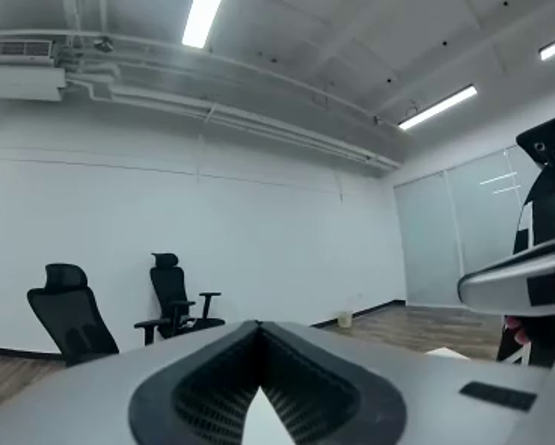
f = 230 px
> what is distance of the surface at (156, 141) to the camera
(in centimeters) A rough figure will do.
235
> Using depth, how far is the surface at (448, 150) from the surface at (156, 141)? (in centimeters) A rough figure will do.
459
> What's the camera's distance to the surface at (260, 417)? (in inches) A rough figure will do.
14
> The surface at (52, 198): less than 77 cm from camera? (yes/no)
no
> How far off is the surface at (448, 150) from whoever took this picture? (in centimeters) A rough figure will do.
344
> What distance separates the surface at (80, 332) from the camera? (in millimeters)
963
